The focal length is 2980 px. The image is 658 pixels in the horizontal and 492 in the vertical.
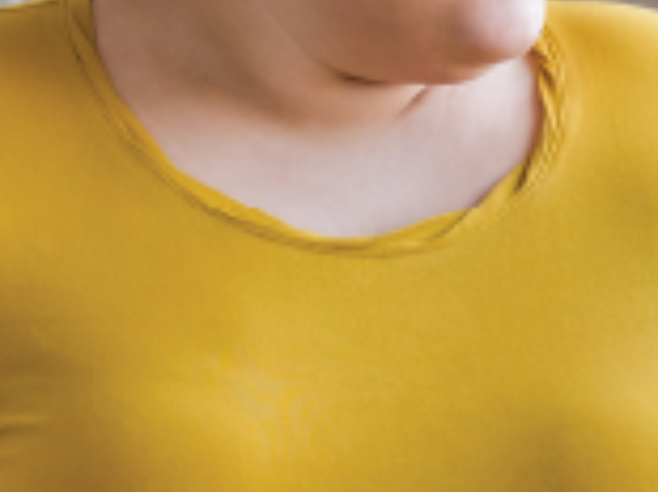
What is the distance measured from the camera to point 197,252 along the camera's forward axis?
111 cm

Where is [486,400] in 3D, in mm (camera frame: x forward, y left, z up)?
(1108, -59, -58)

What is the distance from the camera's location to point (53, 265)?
1.11 metres

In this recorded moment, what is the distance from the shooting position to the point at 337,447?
1095 millimetres

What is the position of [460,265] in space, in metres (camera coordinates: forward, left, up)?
(1.13, -0.05, -0.01)

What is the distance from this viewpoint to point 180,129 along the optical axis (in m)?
1.15

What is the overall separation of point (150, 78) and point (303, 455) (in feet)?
0.56

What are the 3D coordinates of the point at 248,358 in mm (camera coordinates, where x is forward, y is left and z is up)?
(1099, 29, -41)

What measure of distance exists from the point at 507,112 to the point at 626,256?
3.3 inches

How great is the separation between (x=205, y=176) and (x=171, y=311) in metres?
0.06

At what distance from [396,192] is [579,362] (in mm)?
100

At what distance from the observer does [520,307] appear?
1126 millimetres

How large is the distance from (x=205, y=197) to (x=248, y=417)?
9 centimetres

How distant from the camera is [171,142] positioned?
1151mm

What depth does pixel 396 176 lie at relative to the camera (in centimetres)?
116

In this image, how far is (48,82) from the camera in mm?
1154

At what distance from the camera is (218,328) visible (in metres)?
1.10
